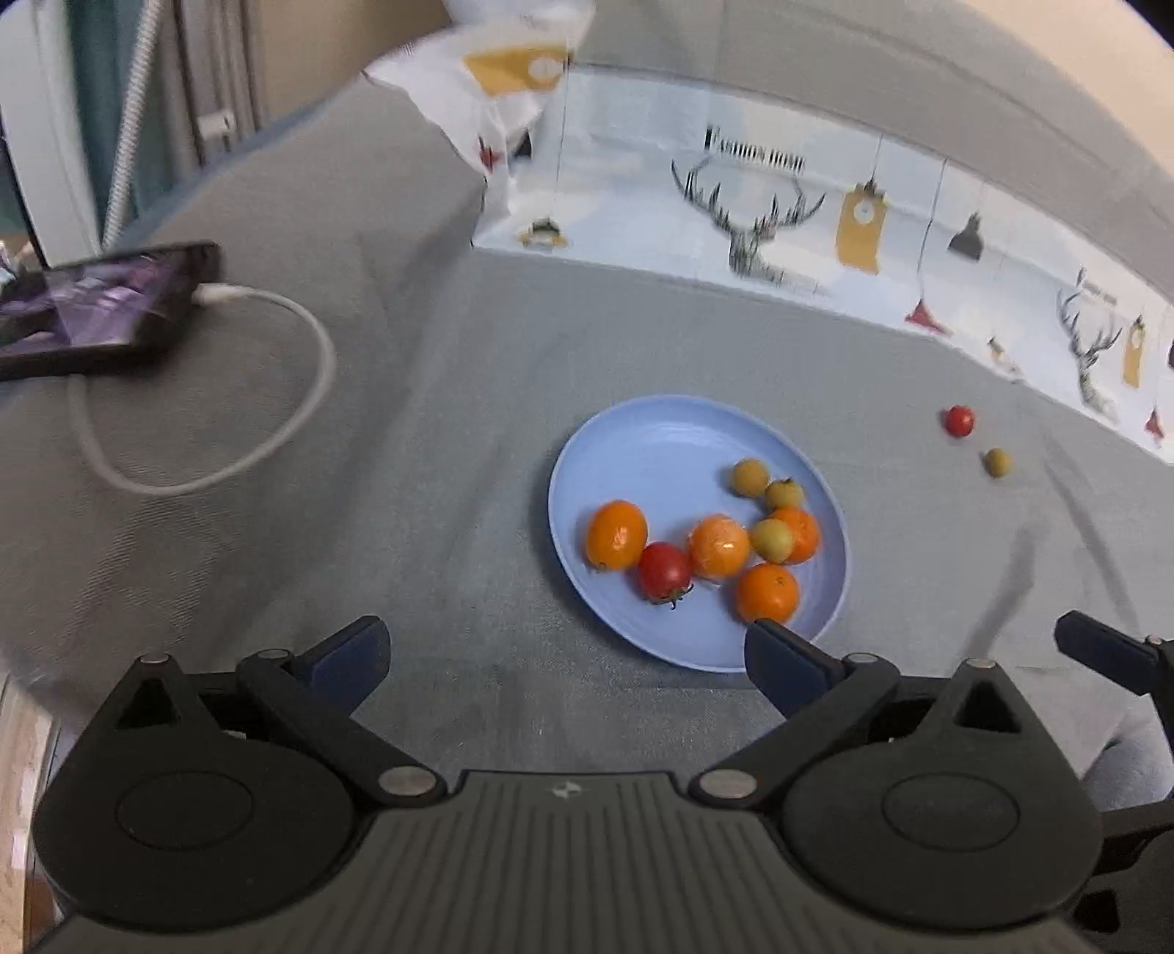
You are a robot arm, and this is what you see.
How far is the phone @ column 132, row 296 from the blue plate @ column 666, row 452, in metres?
0.327

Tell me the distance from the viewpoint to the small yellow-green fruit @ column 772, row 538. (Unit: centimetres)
30.2

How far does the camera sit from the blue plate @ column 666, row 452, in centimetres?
36.6

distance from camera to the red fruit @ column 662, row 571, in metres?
0.294

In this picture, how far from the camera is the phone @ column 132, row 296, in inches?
6.5

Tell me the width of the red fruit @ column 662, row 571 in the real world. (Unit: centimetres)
3.0

